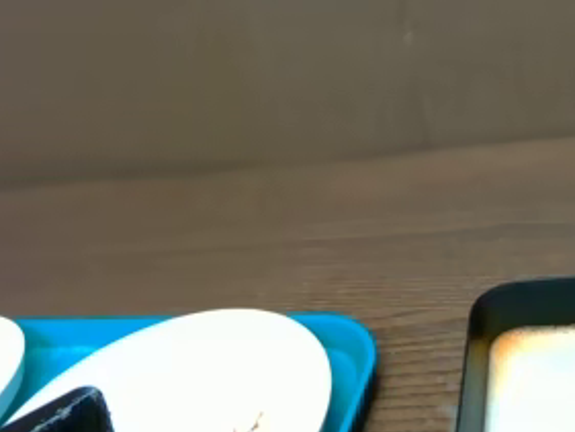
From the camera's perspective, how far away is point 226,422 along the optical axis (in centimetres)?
37.9

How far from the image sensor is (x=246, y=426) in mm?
370

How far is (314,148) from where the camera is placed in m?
0.693

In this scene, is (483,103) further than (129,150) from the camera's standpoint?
No

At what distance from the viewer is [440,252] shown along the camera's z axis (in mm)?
476

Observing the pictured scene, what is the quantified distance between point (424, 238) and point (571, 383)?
20.6 cm

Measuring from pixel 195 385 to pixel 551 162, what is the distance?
341 millimetres

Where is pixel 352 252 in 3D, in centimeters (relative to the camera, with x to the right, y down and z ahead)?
(5.2, 2.8, 51.4)

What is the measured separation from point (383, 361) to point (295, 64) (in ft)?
1.149

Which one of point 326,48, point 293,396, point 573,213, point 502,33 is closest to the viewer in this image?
point 293,396

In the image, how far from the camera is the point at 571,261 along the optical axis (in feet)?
1.366

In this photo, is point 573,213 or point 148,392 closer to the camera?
point 148,392

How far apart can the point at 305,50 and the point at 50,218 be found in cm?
32.9

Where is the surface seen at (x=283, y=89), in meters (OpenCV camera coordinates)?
(-0.002, -0.126, 0.670)

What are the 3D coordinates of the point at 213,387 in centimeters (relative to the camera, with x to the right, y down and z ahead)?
(-4.0, 9.9, 40.7)

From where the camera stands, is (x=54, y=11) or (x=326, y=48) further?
(x=54, y=11)

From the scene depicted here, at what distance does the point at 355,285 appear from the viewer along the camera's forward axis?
0.472m

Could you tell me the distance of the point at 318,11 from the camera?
0.612 meters

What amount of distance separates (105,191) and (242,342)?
42.1 centimetres

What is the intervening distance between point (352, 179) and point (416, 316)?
24.0 cm

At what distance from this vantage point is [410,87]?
61.6cm

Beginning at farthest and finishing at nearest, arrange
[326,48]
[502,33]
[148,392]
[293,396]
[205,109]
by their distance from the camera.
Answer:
[205,109] → [326,48] → [502,33] → [148,392] → [293,396]

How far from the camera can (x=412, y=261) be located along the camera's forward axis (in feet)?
1.563
